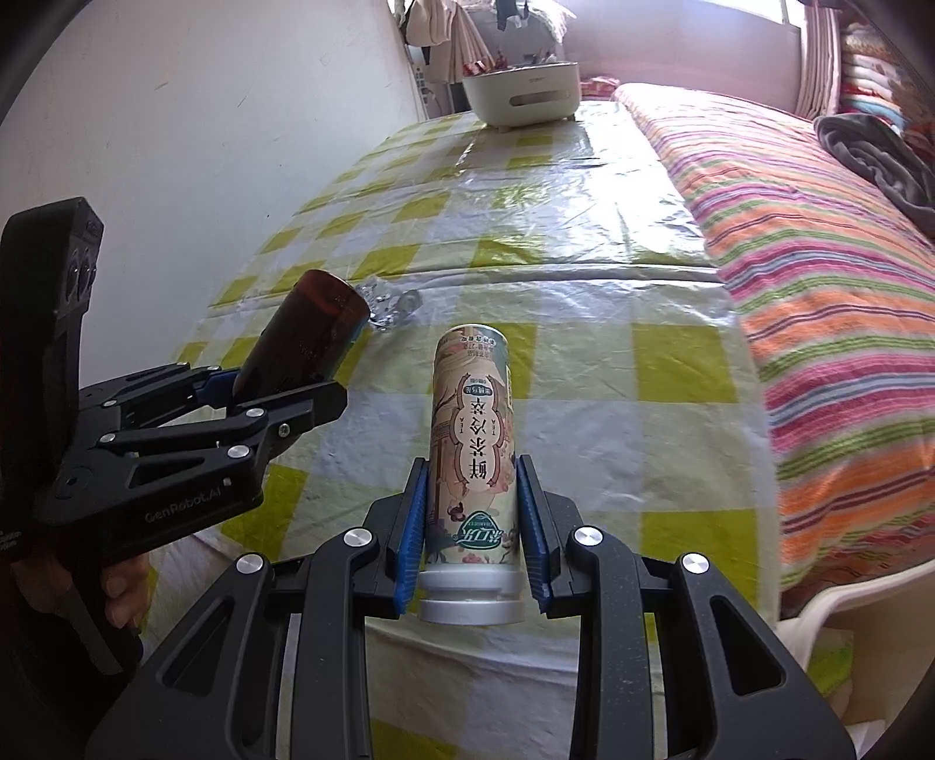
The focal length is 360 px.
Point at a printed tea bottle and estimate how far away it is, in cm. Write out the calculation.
Location: (471, 445)
Edge pixels: (429, 474), (515, 474)
Size in pixels = 515 − 429 = 86 px
Real size ≈ 2.7 cm
Distance from the camera = focal length × real size / size in pixels = 360 × 2.7 / 86 = 11.3 cm
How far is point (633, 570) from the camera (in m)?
0.07
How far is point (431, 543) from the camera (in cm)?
9.7
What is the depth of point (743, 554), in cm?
10.5
